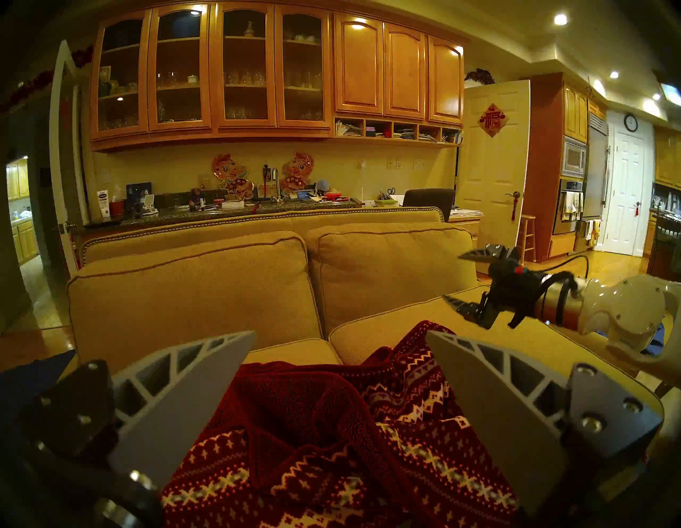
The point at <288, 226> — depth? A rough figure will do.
87 cm.

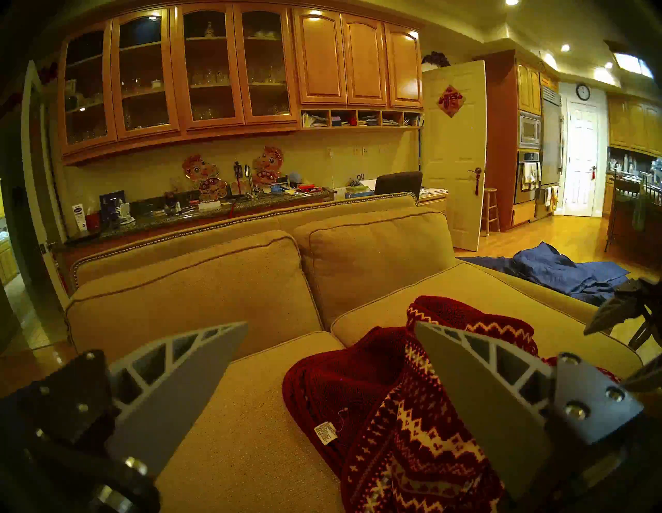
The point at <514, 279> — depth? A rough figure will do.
86 cm.

